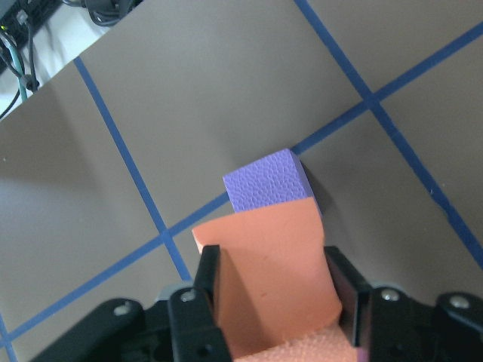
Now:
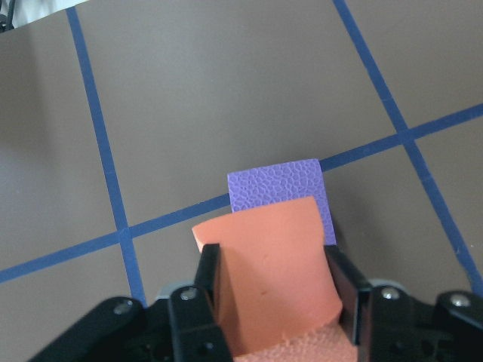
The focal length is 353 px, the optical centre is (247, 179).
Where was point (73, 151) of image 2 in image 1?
[111, 178]
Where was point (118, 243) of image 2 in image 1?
[163, 244]
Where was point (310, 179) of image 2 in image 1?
[285, 167]
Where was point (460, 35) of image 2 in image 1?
out of view
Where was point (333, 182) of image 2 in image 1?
[317, 156]
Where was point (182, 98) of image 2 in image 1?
[181, 115]
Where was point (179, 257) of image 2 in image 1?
hidden
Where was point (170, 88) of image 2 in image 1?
[170, 109]
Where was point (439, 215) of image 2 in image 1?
[411, 163]
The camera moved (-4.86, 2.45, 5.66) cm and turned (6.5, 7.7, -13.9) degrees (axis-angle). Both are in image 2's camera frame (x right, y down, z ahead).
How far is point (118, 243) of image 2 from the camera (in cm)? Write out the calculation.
Same point in image 1: (163, 244)
Lens distortion: small
With the camera's turn undone = (163, 244) rotated by (-6.5, -7.7, 13.9) degrees = (89, 260)
Parallax in x = 89 - 118 = -29 px
Pixels from centre = 89 - 247 = -158 px
Depth = (focal length × move right - pixels from centre × move ahead) / parallax = (353 × (-4.86) - (-158) × 5.66) / (-29) = (-1715.58 - (-894.28)) / (-29) = -821.3 / (-29) = 28.3 cm
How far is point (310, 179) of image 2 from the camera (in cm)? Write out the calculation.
Same point in image 1: (285, 167)
Lens distortion: small
With the camera's turn undone = (285, 167) rotated by (-6.5, -7.7, 13.9) degrees = (235, 210)
Parallax in x = 235 - 310 = -75 px
Pixels from centre = 235 - 247 = -12 px
Depth = (focal length × move right - pixels from centre × move ahead) / parallax = (353 × (-4.86) - (-12) × 5.66) / (-75) = (-1715.58 - (-67.92)) / (-75) = -1647.66 / (-75) = 22.0 cm
